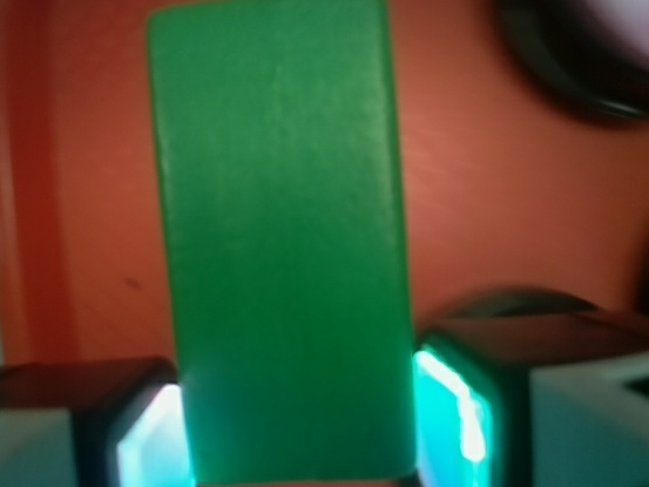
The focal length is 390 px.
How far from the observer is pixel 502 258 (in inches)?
5.05

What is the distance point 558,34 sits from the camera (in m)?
0.104

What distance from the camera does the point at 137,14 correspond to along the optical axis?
0.119m

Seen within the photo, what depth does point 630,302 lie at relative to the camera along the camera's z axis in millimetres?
130

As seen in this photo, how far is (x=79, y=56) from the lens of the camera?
0.119 metres

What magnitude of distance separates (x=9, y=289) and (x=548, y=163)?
0.179m

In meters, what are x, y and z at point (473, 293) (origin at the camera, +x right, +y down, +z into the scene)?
(0.048, 0.016, 0.127)

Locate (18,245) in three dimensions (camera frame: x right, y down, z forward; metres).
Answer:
(-0.098, 0.001, 0.113)

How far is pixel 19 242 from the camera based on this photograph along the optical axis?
0.114 m

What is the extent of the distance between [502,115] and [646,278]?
2.80 inches

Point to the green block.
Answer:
[283,228]

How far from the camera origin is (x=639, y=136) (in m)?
0.128

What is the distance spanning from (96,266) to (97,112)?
0.051m

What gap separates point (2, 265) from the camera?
4.41 inches

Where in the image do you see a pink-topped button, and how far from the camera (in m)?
(624,6), 0.096 m

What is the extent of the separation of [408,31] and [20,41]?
0.129 metres
